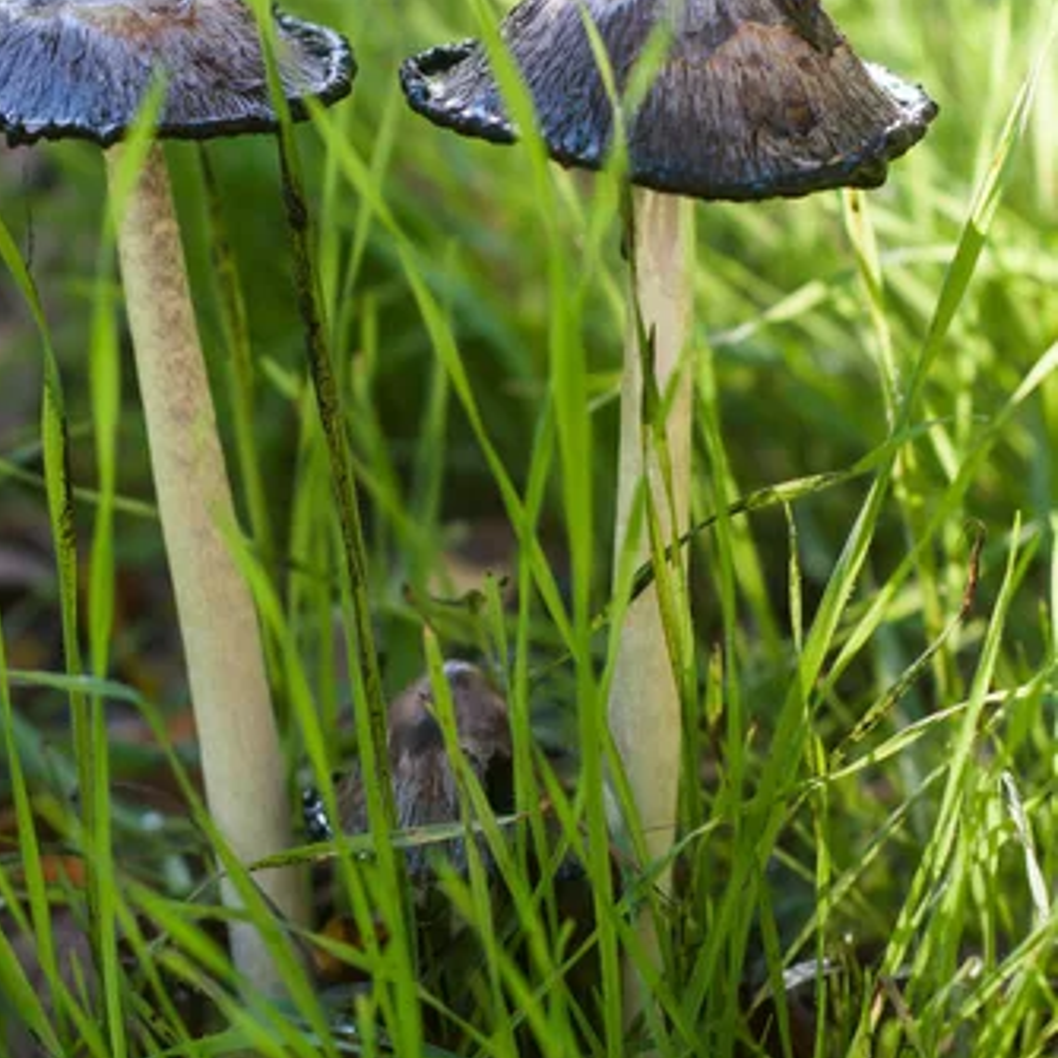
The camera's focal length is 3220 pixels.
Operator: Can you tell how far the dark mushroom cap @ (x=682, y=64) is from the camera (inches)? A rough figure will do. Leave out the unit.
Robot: 14
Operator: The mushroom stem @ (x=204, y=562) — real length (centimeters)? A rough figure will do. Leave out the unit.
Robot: 11
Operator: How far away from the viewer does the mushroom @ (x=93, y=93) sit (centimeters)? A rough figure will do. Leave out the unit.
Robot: 37
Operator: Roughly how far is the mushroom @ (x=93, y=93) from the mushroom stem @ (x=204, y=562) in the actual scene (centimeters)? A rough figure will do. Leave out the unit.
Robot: 7
